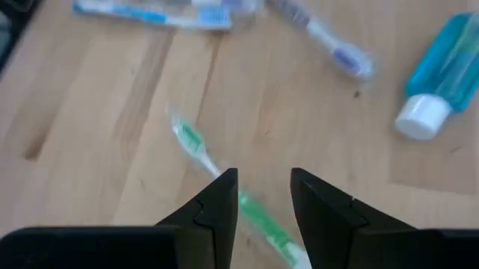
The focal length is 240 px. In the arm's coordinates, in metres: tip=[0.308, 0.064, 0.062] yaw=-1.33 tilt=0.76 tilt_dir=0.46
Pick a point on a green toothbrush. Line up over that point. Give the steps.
Green toothbrush: pixel (258, 217)
Spot straight below the gripper: (274, 195)
Gap right in the image ~ -0.011 m
Gap up in the image ~ -0.015 m
Image right, in the arm's axes = (cos(yaw), sin(yaw)) = (cos(-1.33), sin(-1.33)) = (0.238, -0.971)
Image up, in the arm's axes = (-sin(yaw), cos(yaw)) = (0.971, 0.238)
Move = gap right * image right + gap up * image up = -0.011 * (0.238, -0.971) + (-0.015) * (0.971, 0.238) = (-0.017, 0.007) m
New position = tip + move = (0.308, 0.064) + (-0.017, 0.007) = (0.291, 0.071) m
Length of the move = sqrt((-0.017)**2 + 0.007**2) = 0.018 m
Lined up to begin with (within 0.02 m)? 0.018 < 0.02, so yes
